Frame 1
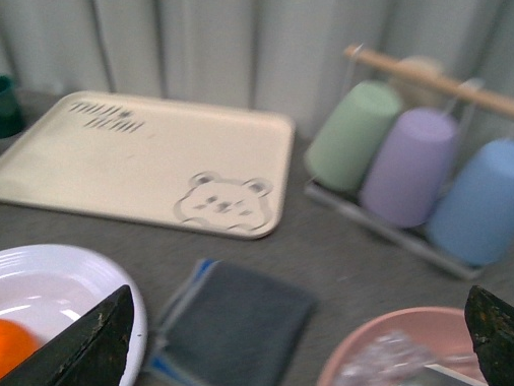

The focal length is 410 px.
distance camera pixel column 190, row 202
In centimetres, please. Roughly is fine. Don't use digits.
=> Fifty centimetres.
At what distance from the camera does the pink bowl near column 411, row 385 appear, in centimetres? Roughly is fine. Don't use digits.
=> Twenty-seven centimetres.
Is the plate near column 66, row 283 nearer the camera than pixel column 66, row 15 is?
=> Yep.
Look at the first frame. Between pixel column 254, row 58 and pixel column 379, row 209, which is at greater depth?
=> Pixel column 254, row 58.
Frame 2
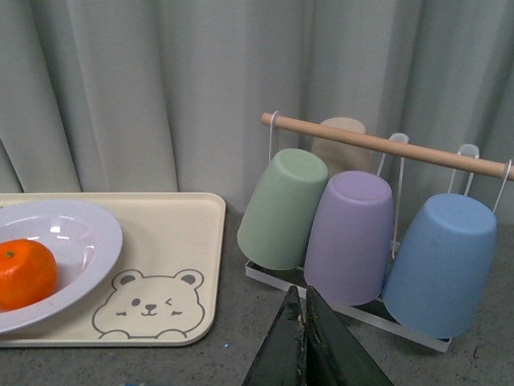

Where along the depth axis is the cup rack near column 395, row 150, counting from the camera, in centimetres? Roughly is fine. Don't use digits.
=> Thirty-eight centimetres.
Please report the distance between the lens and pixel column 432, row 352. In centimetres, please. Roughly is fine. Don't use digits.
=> Thirty-eight centimetres.
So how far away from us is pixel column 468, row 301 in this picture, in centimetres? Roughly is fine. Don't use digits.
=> Thirty-one centimetres.
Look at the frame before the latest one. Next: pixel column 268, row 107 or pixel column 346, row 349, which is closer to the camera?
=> Pixel column 346, row 349.
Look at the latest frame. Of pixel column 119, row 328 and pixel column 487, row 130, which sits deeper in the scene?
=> Pixel column 487, row 130.
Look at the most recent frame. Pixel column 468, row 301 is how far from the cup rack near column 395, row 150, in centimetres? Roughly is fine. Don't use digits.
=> Fifteen centimetres.
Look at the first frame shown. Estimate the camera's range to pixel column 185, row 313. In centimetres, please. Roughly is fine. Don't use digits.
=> Thirty-seven centimetres.
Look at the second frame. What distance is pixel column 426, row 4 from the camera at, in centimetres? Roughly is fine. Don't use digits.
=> Forty-eight centimetres.
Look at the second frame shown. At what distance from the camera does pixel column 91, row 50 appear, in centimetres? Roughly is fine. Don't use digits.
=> Forty-six centimetres.
